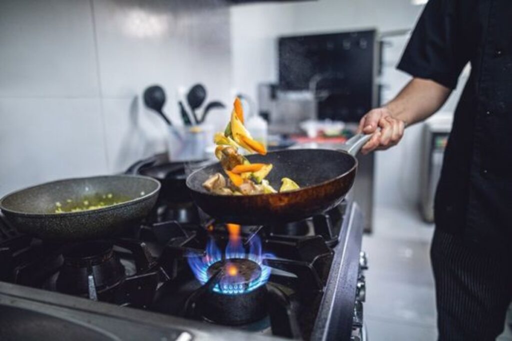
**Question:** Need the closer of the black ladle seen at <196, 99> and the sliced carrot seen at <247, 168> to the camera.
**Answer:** The sliced carrot.

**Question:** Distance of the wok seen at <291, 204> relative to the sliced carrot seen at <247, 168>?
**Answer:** 126 mm.

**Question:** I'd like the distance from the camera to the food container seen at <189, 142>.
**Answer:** 1444 mm.

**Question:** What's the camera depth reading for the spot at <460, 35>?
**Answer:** 1151 mm.

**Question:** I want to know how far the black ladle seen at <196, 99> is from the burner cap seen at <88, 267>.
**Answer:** 728 mm.

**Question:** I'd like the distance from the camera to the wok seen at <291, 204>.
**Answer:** 768 mm.

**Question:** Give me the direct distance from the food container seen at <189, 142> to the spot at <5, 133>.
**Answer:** 552 mm.

